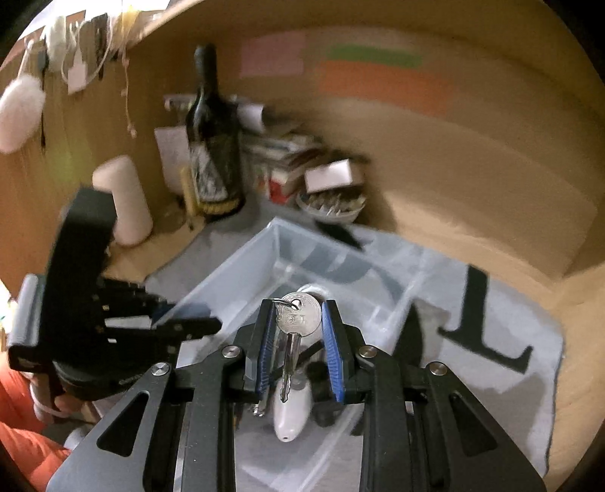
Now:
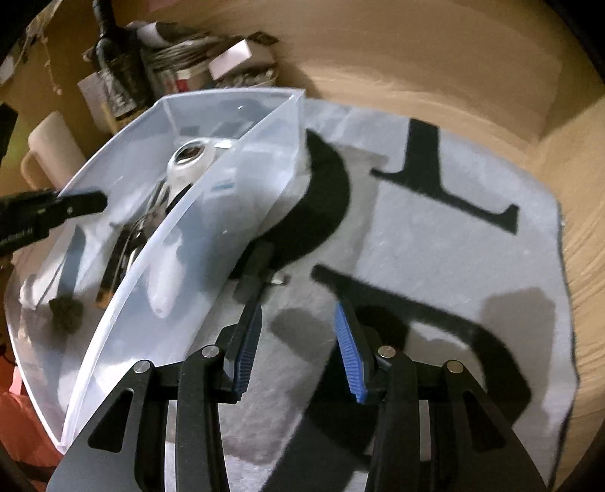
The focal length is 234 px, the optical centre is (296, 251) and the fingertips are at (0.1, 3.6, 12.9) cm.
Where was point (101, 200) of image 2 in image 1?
[216, 326]
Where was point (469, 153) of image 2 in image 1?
[506, 302]
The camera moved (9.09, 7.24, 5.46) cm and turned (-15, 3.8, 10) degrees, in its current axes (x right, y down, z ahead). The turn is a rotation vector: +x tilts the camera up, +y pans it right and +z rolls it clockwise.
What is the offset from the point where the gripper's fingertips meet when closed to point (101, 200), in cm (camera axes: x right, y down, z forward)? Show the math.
Match in image 1: (216, 326)
Lens distortion: too large to triangulate
Estimated depth: about 14.1 cm
Right of the camera: about -16.3 cm
Down from the camera: about -4.3 cm
Offset = (right, down, depth) - fingertips = (-16.3, -4.3, 14.1) - (0.1, 3.6, 12.9) = (-16.4, -7.9, 1.2) cm
Would closing now pinch that exact spot? no
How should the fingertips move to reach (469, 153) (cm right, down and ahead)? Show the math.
Match in image 1: (506, 302)
Lens distortion: too large to triangulate
Estimated depth: about 19.9 cm
Right of the camera: about 20.1 cm
Down from the camera: about -11.4 cm
Offset = (right, down, depth) - fingertips = (20.1, -11.4, 19.9) - (0.1, 3.6, 12.9) = (20.0, -15.0, 7.0) cm
Would closing now pinch that exact spot? no
